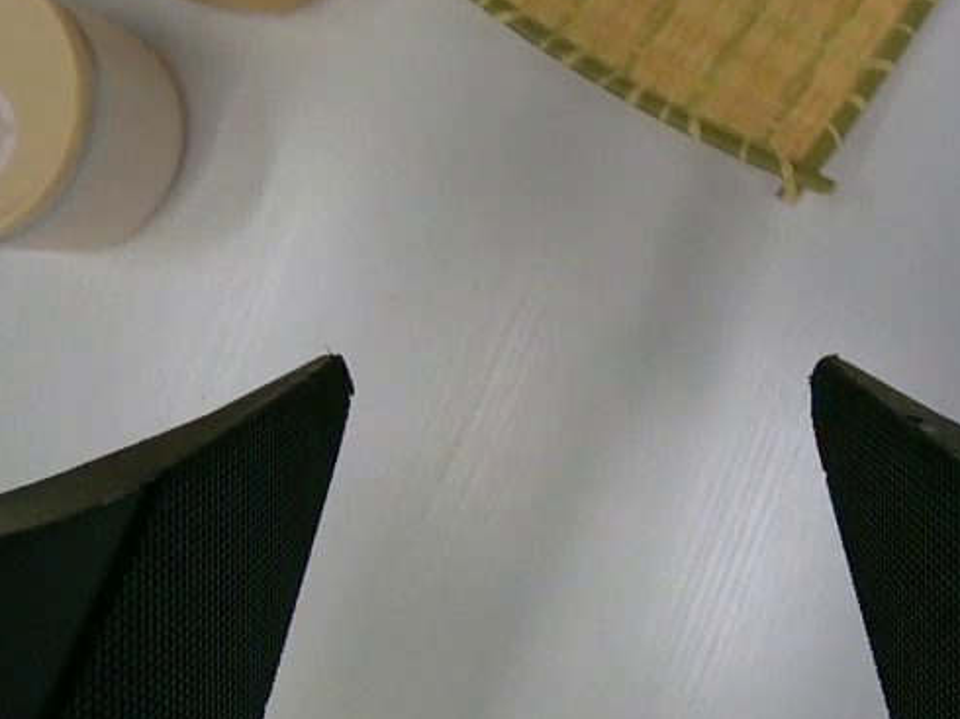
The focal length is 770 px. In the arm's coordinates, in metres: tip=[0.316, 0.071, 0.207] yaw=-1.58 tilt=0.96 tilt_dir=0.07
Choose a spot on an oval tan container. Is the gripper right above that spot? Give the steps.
Oval tan container: pixel (73, 102)
Spot straight below the gripper: (626, 345)
Gap right in the image ≈ -0.216 m
Gap up in the image ≈ 0.094 m
Image right, in the arm's axes = (cos(yaw), sin(yaw)) = (cos(-1.58), sin(-1.58)) = (-0.009, -1.000)
Image up, in the arm's axes = (-sin(yaw), cos(yaw)) = (1.000, -0.009)
Move = gap right × image right + gap up × image up = -0.216 × (-0.009, -1.000) + 0.094 × (1.000, -0.009) = (0.096, 0.215) m
New position = tip + move = (0.316, 0.071) + (0.096, 0.215) = (0.412, 0.286) m
Length of the move = √(0.096² + 0.215²) = 0.235 m
Lined up (within 0.02 m)? 0.235 ≥ 0.02, so no
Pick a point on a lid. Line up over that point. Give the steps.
Lid: pixel (30, 71)
Spot straight below the gripper: (626, 345)
Gap right in the image ≈ -0.236 m
Gap up in the image ≈ 0.108 m
Image right, in the arm's axes = (cos(yaw), sin(yaw)) = (cos(-1.58), sin(-1.58)) = (-0.009, -1.000)
Image up, in the arm's axes = (-sin(yaw), cos(yaw)) = (1.000, -0.009)
Move = gap right × image right + gap up × image up = -0.236 × (-0.009, -1.000) + 0.108 × (1.000, -0.009) = (0.110, 0.235) m
New position = tip + move = (0.316, 0.071) + (0.110, 0.235) = (0.426, 0.306) m
Length of the move = √(0.110² + 0.235²) = 0.259 m
Lined up to begin with (within 0.02 m)? 0.259 ≥ 0.02, so no
